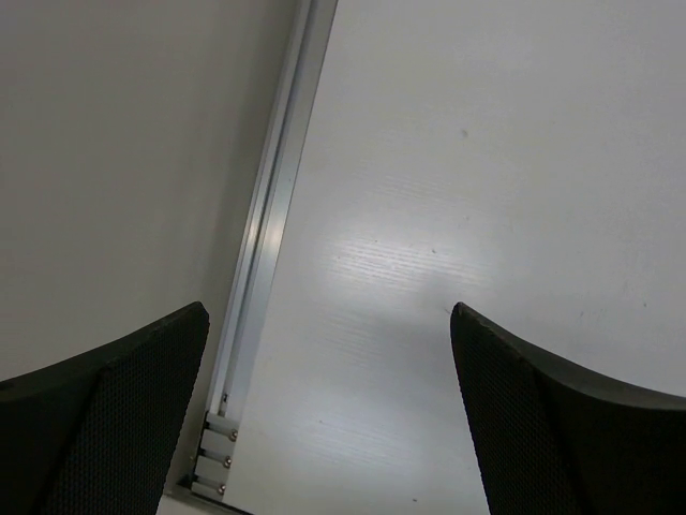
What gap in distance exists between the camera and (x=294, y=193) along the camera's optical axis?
43.0 cm

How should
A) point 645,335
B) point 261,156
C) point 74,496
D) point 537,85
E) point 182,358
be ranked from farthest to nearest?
point 261,156 → point 537,85 → point 645,335 → point 182,358 → point 74,496

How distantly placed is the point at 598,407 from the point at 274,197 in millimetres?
404

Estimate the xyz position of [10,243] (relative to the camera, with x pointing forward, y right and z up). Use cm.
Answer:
(50.1, -40.1, 2.2)

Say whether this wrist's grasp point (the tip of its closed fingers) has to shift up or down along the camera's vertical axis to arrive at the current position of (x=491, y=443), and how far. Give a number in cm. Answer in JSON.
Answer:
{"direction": "down", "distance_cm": 2.9}

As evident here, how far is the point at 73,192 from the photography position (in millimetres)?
488

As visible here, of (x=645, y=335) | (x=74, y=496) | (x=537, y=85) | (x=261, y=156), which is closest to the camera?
(x=74, y=496)

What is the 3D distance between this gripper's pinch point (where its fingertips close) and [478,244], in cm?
27.7

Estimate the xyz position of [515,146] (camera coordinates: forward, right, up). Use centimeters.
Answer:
(39.0, 16.0, 10.7)

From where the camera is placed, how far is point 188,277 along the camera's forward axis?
45.4cm

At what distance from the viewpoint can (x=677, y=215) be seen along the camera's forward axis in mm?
359

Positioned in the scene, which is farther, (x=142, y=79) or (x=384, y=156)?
(x=142, y=79)

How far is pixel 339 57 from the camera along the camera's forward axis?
42.9 centimetres

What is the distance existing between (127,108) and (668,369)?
60.2 cm

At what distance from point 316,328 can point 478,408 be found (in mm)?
311

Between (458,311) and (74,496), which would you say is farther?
(458,311)

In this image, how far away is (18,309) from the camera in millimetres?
493

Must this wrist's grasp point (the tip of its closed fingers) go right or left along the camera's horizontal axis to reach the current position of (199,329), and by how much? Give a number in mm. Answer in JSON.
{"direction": "left", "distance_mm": 42}

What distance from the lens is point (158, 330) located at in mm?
112

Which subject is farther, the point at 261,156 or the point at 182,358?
the point at 261,156

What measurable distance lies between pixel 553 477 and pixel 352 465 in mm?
365

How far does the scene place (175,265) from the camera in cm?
45.7

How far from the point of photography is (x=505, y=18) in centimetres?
39.9

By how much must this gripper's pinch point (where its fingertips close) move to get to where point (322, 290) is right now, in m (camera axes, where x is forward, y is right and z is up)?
(0.269, -0.015, -0.012)

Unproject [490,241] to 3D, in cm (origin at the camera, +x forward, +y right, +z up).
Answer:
(38.9, 13.6, 1.8)

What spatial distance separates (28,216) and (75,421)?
541mm

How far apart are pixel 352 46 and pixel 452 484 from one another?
435mm
